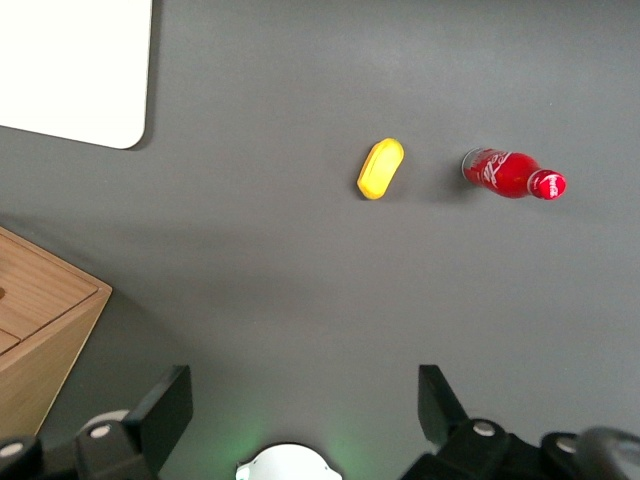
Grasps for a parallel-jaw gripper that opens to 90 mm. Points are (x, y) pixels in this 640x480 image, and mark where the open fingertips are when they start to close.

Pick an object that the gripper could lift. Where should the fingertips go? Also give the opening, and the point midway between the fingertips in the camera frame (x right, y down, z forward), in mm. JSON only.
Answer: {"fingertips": [[358, 157], [395, 177]], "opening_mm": 57, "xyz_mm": [71, -98, 517]}

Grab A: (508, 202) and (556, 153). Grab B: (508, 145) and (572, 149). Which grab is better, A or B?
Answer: A

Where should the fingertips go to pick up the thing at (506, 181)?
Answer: [[525, 216], [533, 144]]

